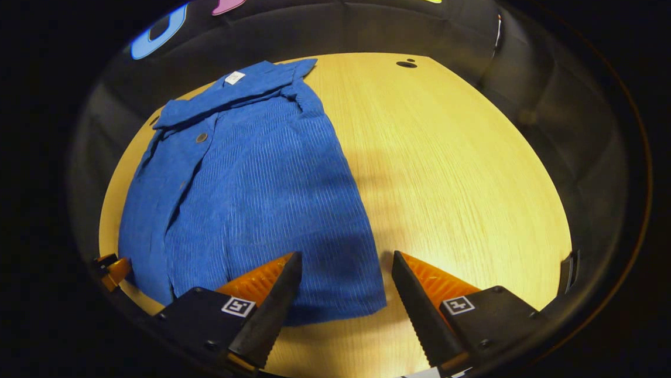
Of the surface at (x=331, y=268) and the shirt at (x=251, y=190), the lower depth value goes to the surface at (x=331, y=268).
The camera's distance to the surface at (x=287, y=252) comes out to 5 inches.
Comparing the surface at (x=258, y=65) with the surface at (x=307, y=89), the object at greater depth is the surface at (x=258, y=65).
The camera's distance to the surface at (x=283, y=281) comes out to 4 inches.
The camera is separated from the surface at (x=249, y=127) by 9 inches.
